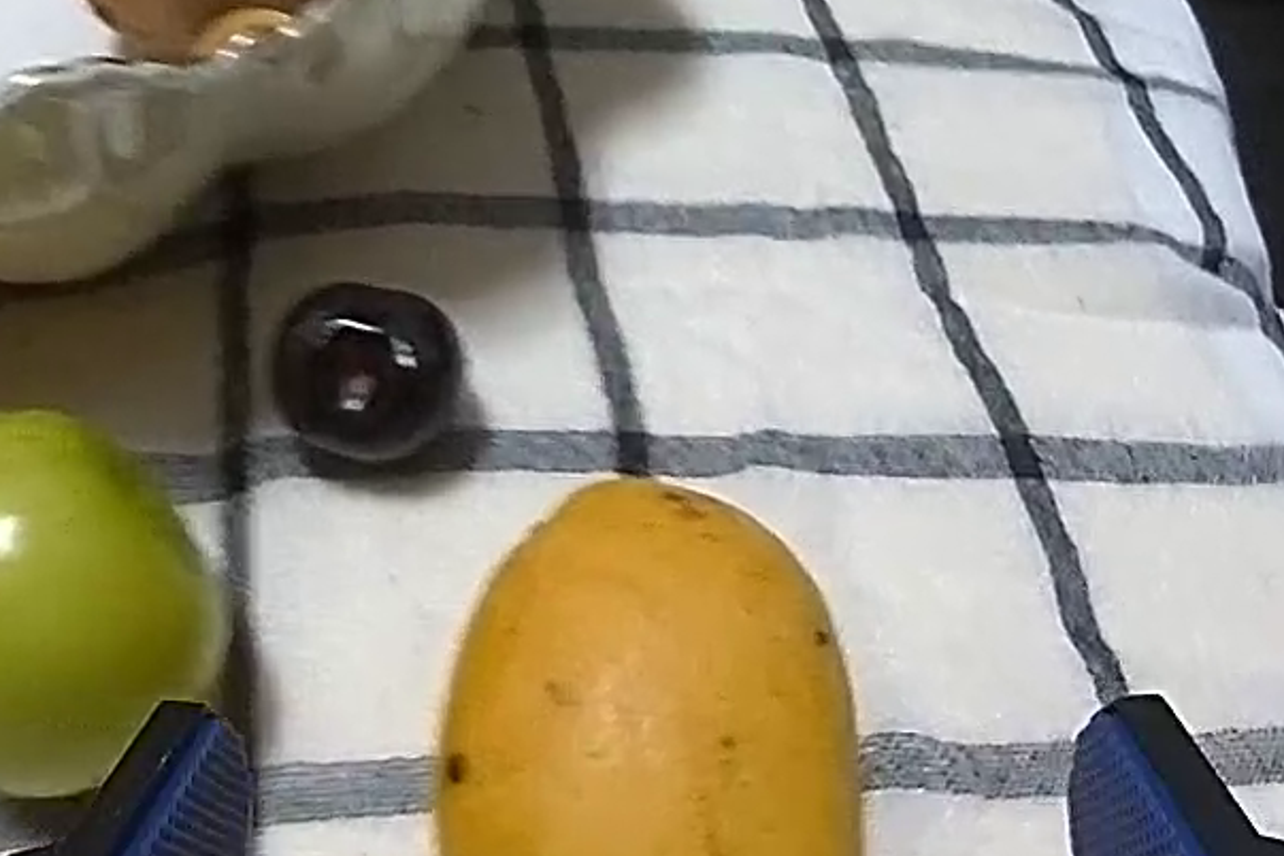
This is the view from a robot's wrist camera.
<question>the dark cherry broader than 0.015 m
(A) Yes
(B) No</question>
<answer>(A)</answer>
<question>Length of the straight line joining the yellow mango near (648, 795) and the dark cherry near (365, 371)?
(A) 0.037 m
(B) 0.080 m</question>
<answer>(B)</answer>
<question>What's the depth of the yellow mango in this frame?
(A) 0.133 m
(B) 0.190 m
(C) 0.386 m
(D) 0.271 m</question>
<answer>(A)</answer>
